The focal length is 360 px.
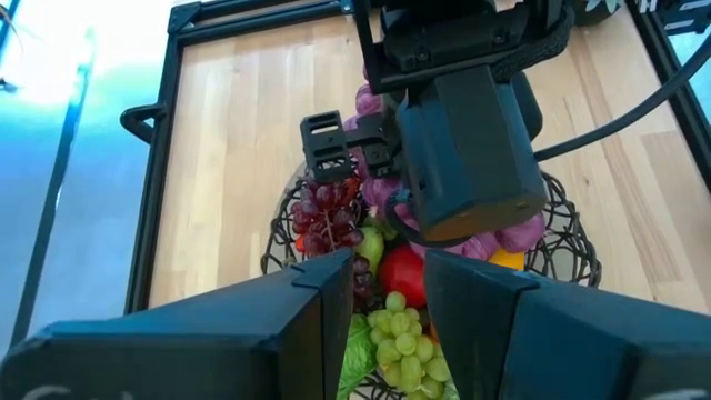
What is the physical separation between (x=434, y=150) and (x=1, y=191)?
93.83 inches

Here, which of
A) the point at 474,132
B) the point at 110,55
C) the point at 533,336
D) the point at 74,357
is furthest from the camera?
the point at 110,55

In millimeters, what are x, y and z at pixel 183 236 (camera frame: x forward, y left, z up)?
(513, 250, -46)

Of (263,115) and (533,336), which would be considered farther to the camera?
(263,115)

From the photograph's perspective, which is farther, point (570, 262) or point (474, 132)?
point (570, 262)

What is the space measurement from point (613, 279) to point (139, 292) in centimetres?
58.8

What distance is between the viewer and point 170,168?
1.841ft

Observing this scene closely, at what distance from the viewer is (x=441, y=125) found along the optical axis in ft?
0.521

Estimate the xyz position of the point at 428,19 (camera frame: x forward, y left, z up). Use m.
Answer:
(0.157, -0.031, 0.081)

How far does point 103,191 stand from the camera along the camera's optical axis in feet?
5.356

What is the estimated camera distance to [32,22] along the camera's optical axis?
7.330 ft

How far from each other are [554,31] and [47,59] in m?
2.814

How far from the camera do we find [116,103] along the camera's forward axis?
184.4cm

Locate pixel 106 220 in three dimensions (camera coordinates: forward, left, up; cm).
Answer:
(156.7, 111.0, -7.3)

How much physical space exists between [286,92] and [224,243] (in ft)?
0.839

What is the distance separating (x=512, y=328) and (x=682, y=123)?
558mm

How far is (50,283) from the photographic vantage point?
1492mm

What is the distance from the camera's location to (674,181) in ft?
1.405

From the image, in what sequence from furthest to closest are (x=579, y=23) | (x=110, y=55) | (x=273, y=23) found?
(x=110, y=55) > (x=273, y=23) > (x=579, y=23)

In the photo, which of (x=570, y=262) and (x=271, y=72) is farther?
(x=271, y=72)

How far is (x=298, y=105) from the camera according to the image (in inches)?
22.12

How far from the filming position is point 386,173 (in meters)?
0.295

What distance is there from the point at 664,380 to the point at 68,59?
2.780 metres
